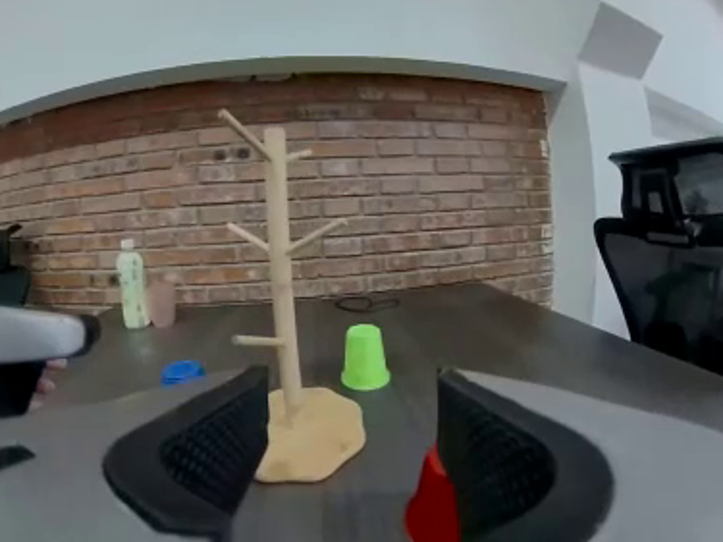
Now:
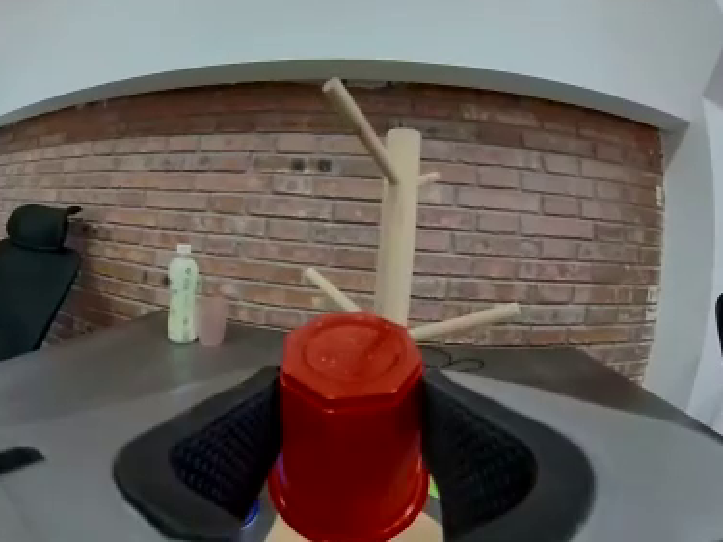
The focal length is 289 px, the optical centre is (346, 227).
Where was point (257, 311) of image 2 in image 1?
[200, 292]
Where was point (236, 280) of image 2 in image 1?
[177, 267]
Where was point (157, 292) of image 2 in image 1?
[105, 292]
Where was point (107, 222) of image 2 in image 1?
[47, 235]
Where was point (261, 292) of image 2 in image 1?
[201, 274]
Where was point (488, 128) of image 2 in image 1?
[383, 106]
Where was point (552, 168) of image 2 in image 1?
[442, 134]
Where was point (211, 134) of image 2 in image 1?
[136, 136]
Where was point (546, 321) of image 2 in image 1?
[451, 262]
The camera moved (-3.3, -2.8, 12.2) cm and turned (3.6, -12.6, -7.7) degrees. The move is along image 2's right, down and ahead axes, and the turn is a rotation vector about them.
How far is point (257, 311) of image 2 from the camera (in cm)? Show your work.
In image 1: (200, 292)
Lens distortion: too large to triangulate
Depth by eye ≈ 75.9 cm
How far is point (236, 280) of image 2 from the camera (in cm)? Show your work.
In image 1: (177, 267)
Lens distortion: too large to triangulate
Depth by eye ≈ 76.9 cm
